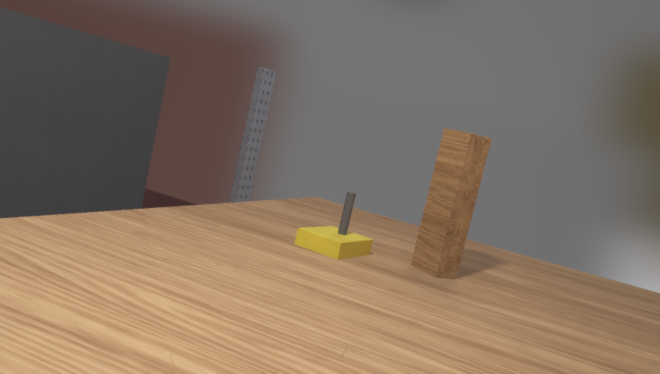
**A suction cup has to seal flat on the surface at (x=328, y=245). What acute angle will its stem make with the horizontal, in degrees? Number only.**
0

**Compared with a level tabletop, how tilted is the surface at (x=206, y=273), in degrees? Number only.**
0

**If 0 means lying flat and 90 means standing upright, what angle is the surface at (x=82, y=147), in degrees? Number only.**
90

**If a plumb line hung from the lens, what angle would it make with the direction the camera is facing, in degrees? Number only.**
84

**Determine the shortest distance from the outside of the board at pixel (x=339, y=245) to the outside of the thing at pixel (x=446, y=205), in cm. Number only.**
4

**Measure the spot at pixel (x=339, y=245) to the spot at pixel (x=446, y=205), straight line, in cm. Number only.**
11

